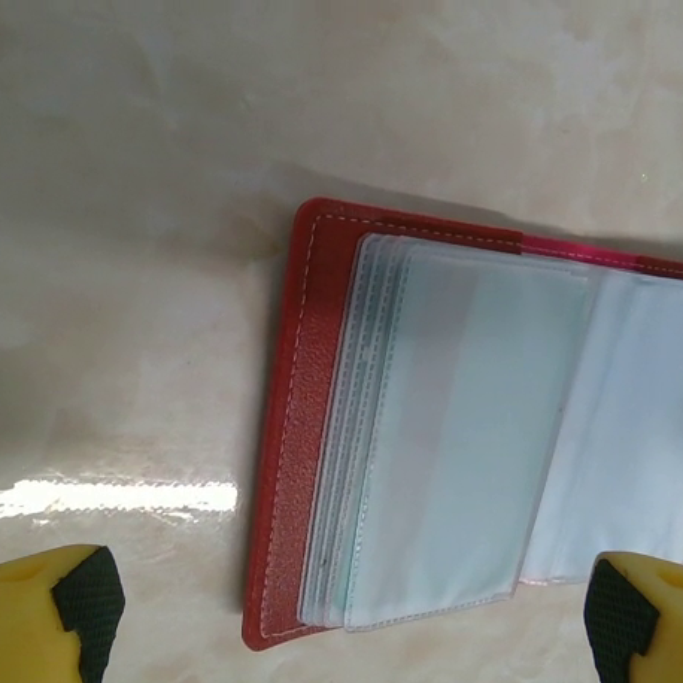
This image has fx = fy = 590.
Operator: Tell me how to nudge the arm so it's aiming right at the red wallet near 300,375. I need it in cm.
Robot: 1.1 cm left and 1.6 cm up, then it's aligned.
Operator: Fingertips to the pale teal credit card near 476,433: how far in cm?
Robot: The pale teal credit card near 476,433 is 5.9 cm away.
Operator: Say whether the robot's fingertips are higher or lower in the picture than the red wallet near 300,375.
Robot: In the picture, the robot's fingertips appear lower than the red wallet near 300,375.
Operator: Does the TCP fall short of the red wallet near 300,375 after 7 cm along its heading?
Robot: no
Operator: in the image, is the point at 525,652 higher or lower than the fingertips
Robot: In the image, the point at 525,652 appears lower than the fingertips.
